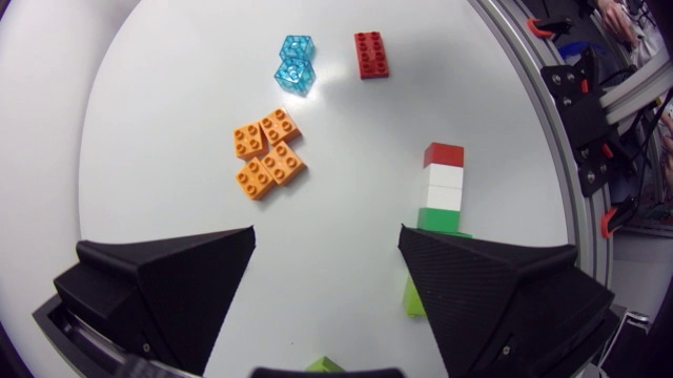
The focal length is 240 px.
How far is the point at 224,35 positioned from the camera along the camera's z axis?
0.990 ft

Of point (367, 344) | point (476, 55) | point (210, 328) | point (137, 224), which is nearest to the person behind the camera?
point (210, 328)

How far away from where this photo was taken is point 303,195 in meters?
0.237

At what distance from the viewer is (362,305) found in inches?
8.21

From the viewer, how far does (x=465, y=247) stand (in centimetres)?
5.8

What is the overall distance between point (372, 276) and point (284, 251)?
9.2 cm

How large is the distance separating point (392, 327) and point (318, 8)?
1.318ft

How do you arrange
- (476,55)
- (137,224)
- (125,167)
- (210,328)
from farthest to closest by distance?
(125,167) → (137,224) → (476,55) → (210,328)

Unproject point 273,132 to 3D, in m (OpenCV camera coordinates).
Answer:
(-0.051, -0.038, 0.233)

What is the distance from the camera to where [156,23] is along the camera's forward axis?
1.200ft

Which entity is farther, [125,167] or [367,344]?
[125,167]

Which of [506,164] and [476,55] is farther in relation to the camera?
[476,55]

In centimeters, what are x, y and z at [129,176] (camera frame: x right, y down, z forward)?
(-31.9, 0.9, 29.3)

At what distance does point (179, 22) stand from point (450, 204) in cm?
53.7

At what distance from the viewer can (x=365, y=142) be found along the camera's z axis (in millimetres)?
235

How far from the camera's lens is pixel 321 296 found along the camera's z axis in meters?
0.217

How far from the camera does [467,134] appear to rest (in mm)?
218

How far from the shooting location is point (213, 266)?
7.3cm

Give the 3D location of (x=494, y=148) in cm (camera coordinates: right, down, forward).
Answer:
(18.2, -2.4, 20.9)

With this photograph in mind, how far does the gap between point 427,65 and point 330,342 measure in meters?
0.325

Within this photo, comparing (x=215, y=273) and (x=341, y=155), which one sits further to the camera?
(x=341, y=155)

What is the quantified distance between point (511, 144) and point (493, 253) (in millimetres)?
233

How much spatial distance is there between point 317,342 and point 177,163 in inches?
10.99
